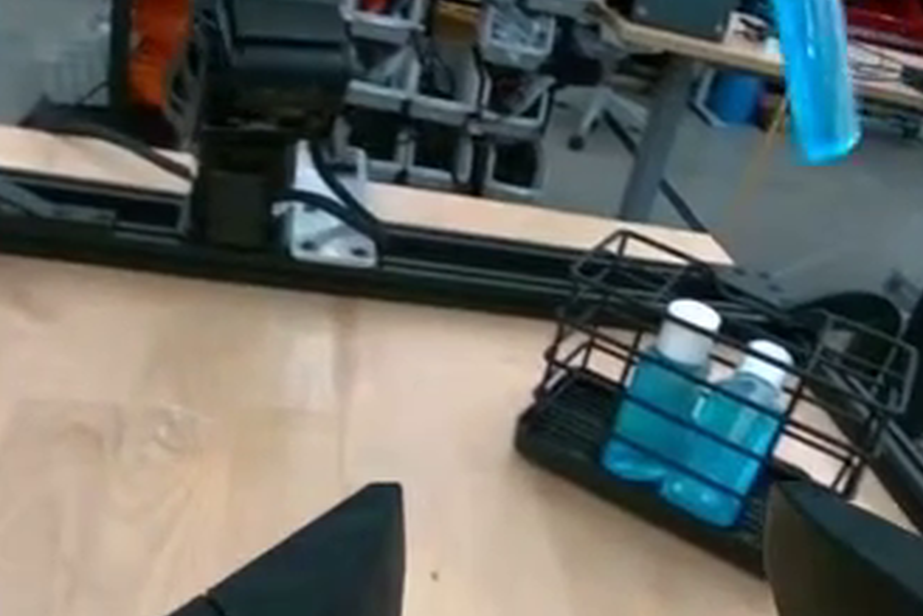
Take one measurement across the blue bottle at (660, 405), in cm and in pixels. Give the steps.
True size ≈ 8.8 cm
Endpoints: (634, 479), (697, 302)
Size in the image = √((697 − 634)² + (479 − 302)²) = 188 px
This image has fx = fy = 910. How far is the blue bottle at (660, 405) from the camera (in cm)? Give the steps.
Depth = focal length × true size / size in the image = 910 × 8.8 / 188 = 42.6 cm
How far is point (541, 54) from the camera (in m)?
2.12
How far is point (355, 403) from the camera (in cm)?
45.6
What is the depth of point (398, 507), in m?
0.10
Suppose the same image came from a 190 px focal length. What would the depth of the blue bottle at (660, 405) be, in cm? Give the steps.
Depth = focal length × true size / size in the image = 190 × 8.8 / 188 = 8.9 cm
